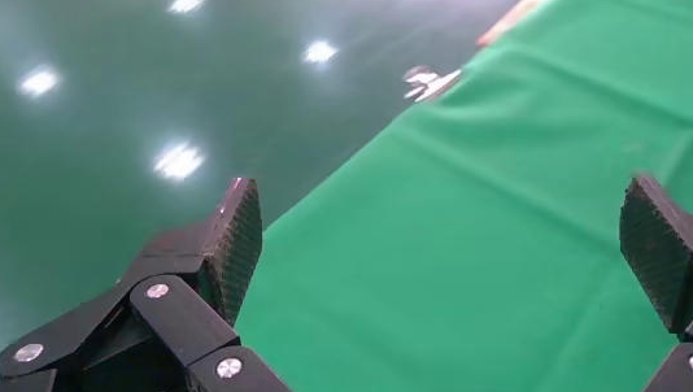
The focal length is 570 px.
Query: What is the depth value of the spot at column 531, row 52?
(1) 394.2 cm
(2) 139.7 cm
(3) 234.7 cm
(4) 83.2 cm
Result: 4
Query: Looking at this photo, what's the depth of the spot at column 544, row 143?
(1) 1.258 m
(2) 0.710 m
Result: 2
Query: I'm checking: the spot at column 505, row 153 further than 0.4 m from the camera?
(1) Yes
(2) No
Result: 1
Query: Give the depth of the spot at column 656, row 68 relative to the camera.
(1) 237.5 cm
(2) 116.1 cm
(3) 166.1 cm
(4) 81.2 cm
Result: 4
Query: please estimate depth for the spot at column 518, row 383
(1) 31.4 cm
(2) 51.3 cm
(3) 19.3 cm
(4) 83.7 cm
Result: 2
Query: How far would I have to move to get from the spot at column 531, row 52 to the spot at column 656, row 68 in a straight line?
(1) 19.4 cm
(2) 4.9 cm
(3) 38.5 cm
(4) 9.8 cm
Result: 1
